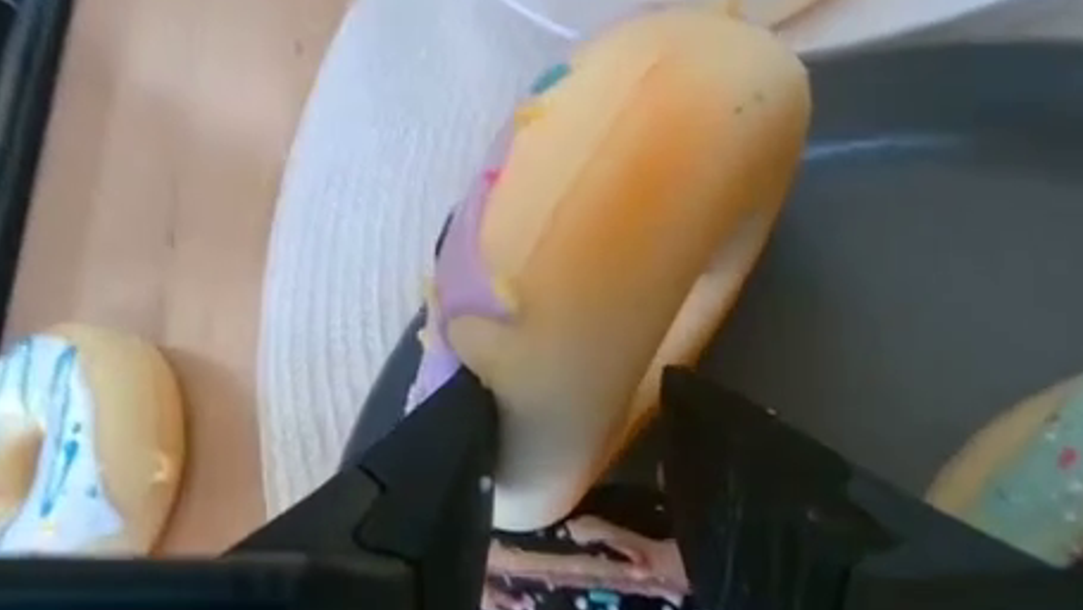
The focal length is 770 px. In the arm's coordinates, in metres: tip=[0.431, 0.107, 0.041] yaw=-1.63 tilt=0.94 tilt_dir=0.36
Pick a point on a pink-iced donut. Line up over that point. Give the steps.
Pink-iced donut: at (639, 213)
Spot straight below the gripper: (585, 412)
Gap right in the image ≈ 0.018 m
Gap up in the image ≈ 0.014 m
Image right, in the arm's axes = (cos(yaw), sin(yaw)) = (cos(-1.63), sin(-1.63)) = (-0.059, -0.998)
Image up, in the arm's axes = (-sin(yaw), cos(yaw)) = (0.998, -0.059)
Move = gap right × image right + gap up × image up = 0.018 × (-0.059, -0.998) + 0.014 × (0.998, -0.059) = (0.013, -0.019) m
Goal = tip + move = (0.431, 0.107) + (0.013, -0.019) = (0.444, 0.088) m
Length of the move = √(0.013² + (-0.019)²) = 0.023 m
Lined up to begin with (within 0.02 m)? 0.023 ≥ 0.02, so no
